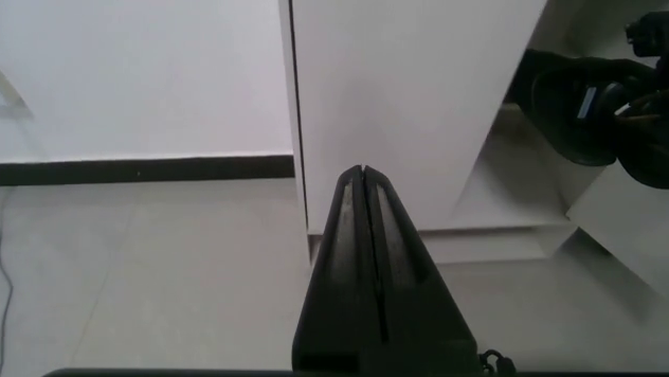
The spot at pixel x=104, y=101 has a depth from the camera of 548 mm.
The spot at pixel x=23, y=79 has a depth from the camera of 516 mm.
The floor at pixel x=156, y=274 has a depth from the camera of 569 mm.
The spot at pixel x=319, y=154 has a depth from the camera of 377 mm.
The spot at pixel x=476, y=93 has a depth from the camera of 336 mm.
The spot at pixel x=84, y=344 has a depth from the camera of 504 mm.
The camera is separated from the spot at pixel x=306, y=222 by 469 mm.
The floor at pixel x=156, y=274 lies at a distance from the spot at pixel x=84, y=344 of about 133 mm.
